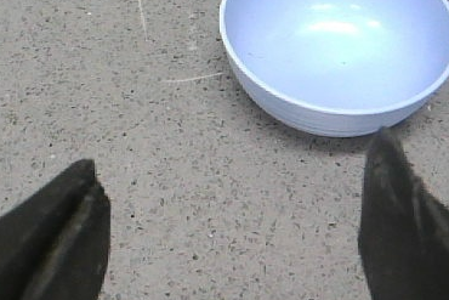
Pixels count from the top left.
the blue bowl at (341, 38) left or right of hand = right
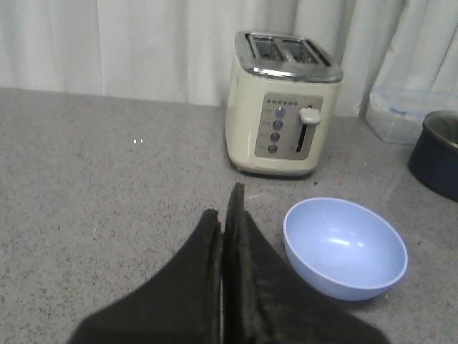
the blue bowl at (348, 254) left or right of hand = right
